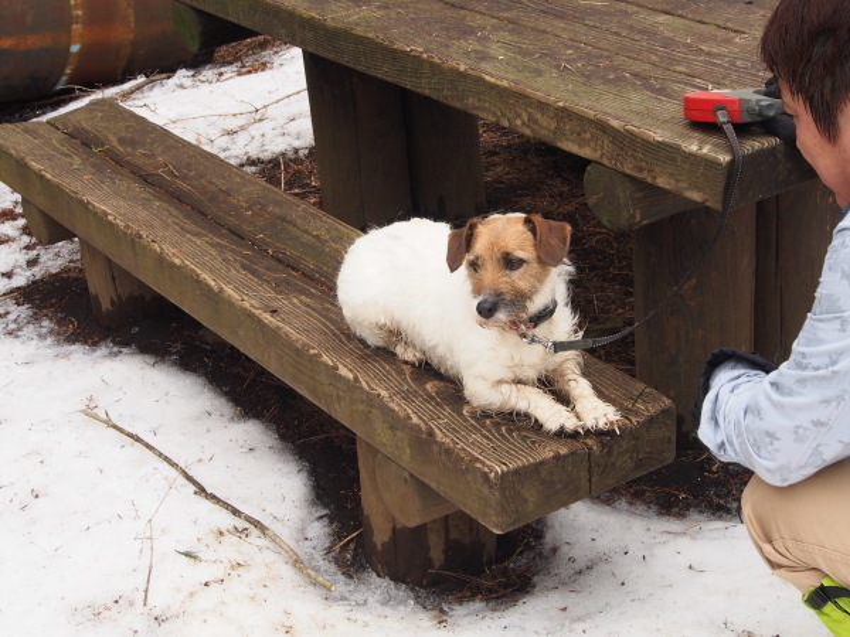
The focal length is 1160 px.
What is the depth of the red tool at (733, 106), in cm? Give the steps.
Opposite edges: (682, 108), (783, 104)
True size across the line of sight ≈ 27.2 cm
Size in pixels = sqrt((783 - 682)^2 + (108 - 104)^2) = 101 px
Depth = focal length * true size / size in pixels = 1160 * 27.2 / 101 = 312.4 cm
